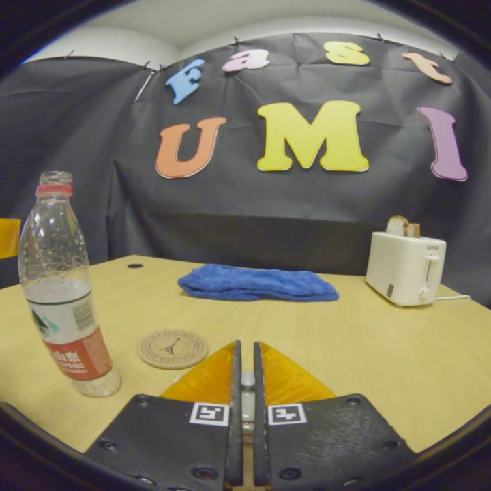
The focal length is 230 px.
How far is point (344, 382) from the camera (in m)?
0.194
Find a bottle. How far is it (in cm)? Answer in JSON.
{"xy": [52, 256], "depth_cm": 11.3}
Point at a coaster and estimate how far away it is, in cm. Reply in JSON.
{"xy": [173, 350], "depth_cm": 25.1}
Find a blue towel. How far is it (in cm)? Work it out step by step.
Pixel: (215, 281)
Endpoints: (179, 278), (336, 291)
Span in the image = sqrt((336 - 179)^2 + (291 - 278)^2) = 158 px
Physical span ≈ 35.0 cm
Distance from the camera = focal length * physical span / span in the image = 230 * 35.0 / 158 = 50.9 cm
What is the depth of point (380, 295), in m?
0.464
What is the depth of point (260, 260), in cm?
73.4
